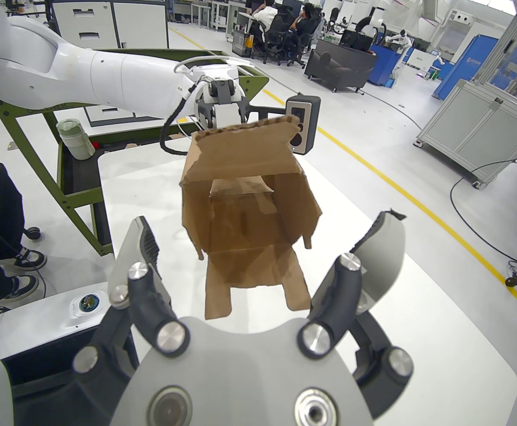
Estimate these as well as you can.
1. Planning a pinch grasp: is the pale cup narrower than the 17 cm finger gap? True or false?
true
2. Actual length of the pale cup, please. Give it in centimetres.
15.4 cm
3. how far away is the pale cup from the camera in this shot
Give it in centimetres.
67.3 cm
